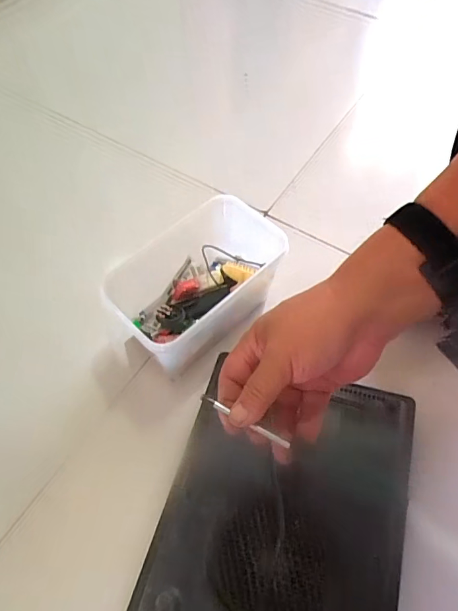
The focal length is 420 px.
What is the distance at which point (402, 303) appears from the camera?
11.07 inches

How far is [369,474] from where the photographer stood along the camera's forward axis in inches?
20.14

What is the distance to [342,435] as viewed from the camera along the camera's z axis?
1.707 ft

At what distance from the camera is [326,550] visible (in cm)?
46.1

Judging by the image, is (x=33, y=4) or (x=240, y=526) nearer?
(x=240, y=526)

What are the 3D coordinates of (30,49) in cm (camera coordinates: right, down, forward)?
(-60.9, -78.5, 128.9)

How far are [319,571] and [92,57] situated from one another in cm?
157.7

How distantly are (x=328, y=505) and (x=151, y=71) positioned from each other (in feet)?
5.134

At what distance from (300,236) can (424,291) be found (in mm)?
502

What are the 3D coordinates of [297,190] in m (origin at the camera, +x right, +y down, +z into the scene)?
(0.133, -0.224, 0.820)

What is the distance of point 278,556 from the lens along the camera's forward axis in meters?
0.449

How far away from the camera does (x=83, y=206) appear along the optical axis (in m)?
1.049

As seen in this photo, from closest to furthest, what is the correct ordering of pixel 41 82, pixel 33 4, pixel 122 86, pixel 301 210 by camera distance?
pixel 301 210 → pixel 33 4 → pixel 41 82 → pixel 122 86

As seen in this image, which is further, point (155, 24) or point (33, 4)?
point (155, 24)

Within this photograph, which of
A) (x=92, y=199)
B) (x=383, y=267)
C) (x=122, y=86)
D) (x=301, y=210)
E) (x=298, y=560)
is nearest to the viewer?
(x=383, y=267)

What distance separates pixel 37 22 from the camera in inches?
49.56

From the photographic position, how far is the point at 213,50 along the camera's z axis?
1647mm

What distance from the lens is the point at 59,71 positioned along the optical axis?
1380 mm

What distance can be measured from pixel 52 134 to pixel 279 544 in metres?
0.919

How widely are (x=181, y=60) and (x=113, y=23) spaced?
0.913 ft

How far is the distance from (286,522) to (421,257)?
344mm

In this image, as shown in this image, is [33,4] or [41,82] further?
[41,82]

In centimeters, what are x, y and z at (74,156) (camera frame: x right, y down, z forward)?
(-35.9, -34.6, 97.8)
